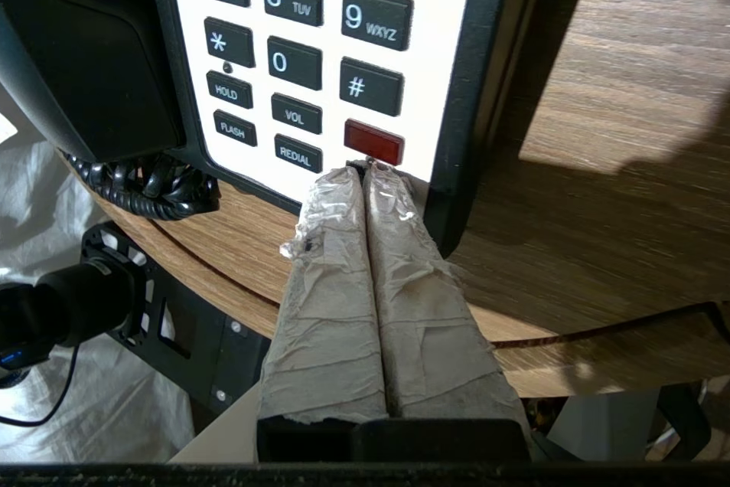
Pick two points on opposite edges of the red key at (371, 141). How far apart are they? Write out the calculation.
Actual size ~ 1.4 cm
Opposite edges: (345, 132), (403, 153)
Apparent size = sqrt((403 - 345)**2 + (153 - 132)**2) = 62 px
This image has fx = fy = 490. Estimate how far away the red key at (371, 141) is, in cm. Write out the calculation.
Depth = focal length * actual size / apparent size = 490 * 1.4 / 62 = 11.1 cm
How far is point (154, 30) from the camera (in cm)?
12.8
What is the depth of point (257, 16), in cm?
10.8
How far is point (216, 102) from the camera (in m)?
0.134
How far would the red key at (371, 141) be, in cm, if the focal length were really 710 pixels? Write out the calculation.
Depth = focal length * actual size / apparent size = 710 * 1.4 / 62 = 16.0 cm
